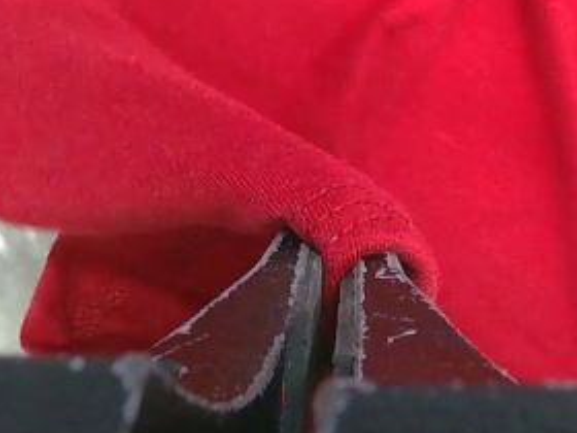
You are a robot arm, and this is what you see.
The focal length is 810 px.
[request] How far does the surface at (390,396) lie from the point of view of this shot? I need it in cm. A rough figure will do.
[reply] 3 cm
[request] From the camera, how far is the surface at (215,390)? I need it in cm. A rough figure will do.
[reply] 7 cm
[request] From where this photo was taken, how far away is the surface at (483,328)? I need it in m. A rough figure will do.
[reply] 0.39 m
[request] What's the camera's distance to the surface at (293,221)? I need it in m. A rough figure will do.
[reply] 0.13 m
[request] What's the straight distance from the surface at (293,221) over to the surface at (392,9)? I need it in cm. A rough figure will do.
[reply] 26 cm
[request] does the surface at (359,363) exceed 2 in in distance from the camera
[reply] yes
